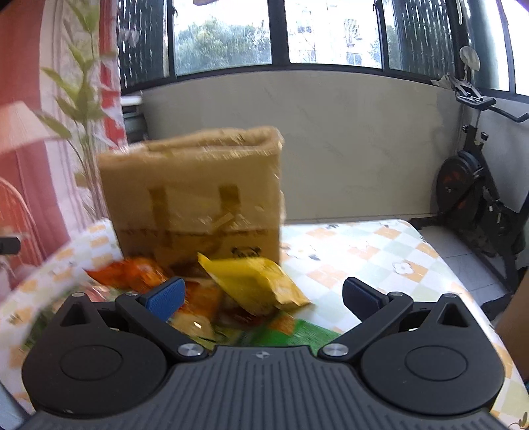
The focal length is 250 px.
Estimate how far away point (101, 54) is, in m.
0.59
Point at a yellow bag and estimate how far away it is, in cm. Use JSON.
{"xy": [256, 282], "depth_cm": 28.2}
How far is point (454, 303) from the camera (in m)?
0.07
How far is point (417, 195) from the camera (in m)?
1.56
